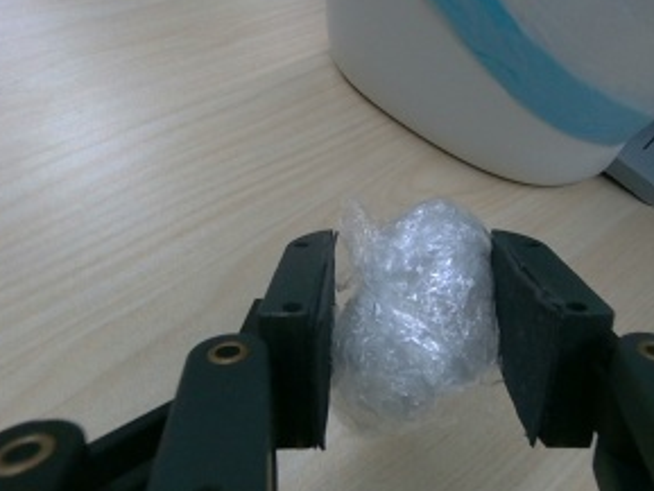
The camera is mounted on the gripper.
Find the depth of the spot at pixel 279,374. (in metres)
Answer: 0.077 metres
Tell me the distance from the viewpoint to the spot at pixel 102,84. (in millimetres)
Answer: 266 millimetres
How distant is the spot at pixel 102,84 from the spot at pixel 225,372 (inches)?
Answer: 9.7 inches
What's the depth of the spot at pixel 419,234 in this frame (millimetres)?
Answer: 107 millimetres
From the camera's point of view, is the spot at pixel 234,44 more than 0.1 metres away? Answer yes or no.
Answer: yes
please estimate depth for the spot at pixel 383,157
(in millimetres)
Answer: 236 millimetres
